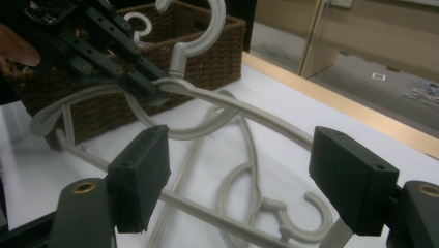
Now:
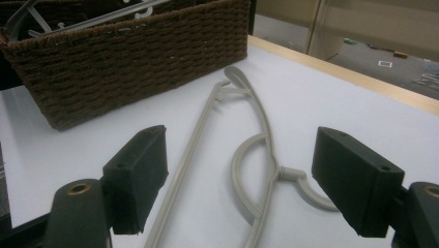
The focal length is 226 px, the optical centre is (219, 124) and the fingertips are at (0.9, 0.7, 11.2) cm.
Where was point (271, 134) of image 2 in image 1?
[257, 164]
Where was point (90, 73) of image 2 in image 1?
[90, 99]
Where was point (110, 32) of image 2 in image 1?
[111, 61]
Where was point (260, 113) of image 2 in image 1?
[249, 141]
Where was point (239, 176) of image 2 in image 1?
[225, 205]
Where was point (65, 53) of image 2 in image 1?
[67, 81]
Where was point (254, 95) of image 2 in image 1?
[244, 122]
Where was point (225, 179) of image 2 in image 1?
[212, 206]
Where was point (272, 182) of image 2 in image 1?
[255, 212]
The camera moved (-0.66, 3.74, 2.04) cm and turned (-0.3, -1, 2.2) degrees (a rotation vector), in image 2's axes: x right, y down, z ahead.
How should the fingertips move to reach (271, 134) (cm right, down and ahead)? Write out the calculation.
In image 1: (257, 164)
Lens distortion: small
Corrected for the turn = (257, 164) rotated by (0.3, 1, -2.2) degrees = (263, 161)
Parallax in y = 161 - 134 = 27 px
Pixels from centre = 161 - 124 = 37 px
Depth = (focal length * move down - pixels from centre * move ahead) / parallax = (226 * 3.74 - 37 * 2.04) / 27 = (845.24 - 75.48) / 27 = 769.76 / 27 = 28.5 cm
Right of the camera: about 6.7 cm
Down from the camera: about 1.4 cm
Offset = (right, down, depth) - fingertips = (6.7, 1.4, 28.5) - (0.9, 0.7, 11.2) = (5.8, 0.7, 17.3) cm
Between the fingers? no
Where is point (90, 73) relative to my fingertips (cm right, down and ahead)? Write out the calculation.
In image 1: (90, 99)
Lens distortion: small
Corrected for the turn = (90, 99) rotated by (0.3, 1, -2.2) degrees = (94, 103)
Parallax in y = 103 - 73 = 30 px
Pixels from centre = 103 - 124 = -21 px
Depth = (focal length * move down - pixels from centre * move ahead) / parallax = (226 * 3.74 - (-21) * 2.04) / 30 = (845.24 - (-42.84)) / 30 = 888.08 / 30 = 29.6 cm
Right of the camera = (x - centre x) * depth / focal length = (90 - 219) * 29.6 / 226 = -16.9 cm
Down from the camera = (y - centre y) * depth / focal length = (73 - 124) * 29.6 / 226 = -6.7 cm
Offset = (right, down, depth) - fingertips = (-16.9, -6.7, 29.6) - (0.9, 0.7, 11.2) = (-17.8, -7.4, 18.4) cm
Between the fingers? no
